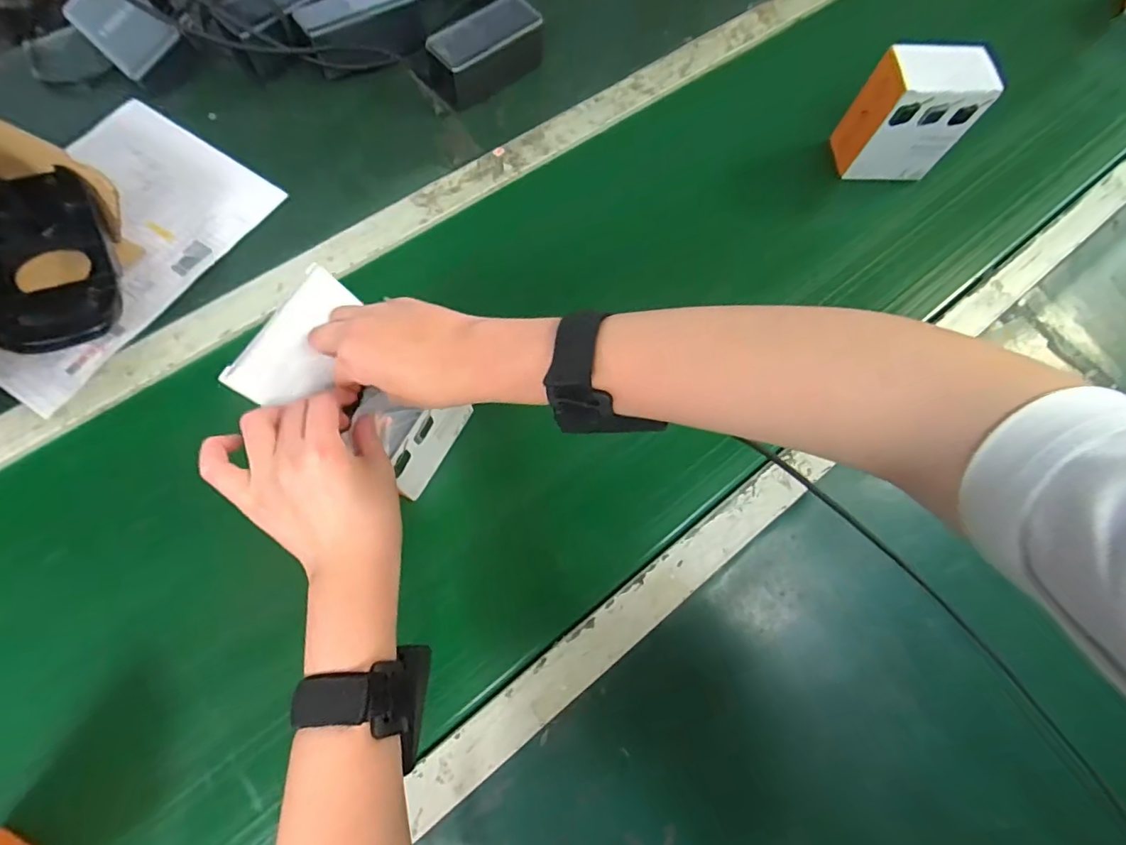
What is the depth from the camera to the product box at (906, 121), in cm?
53.9
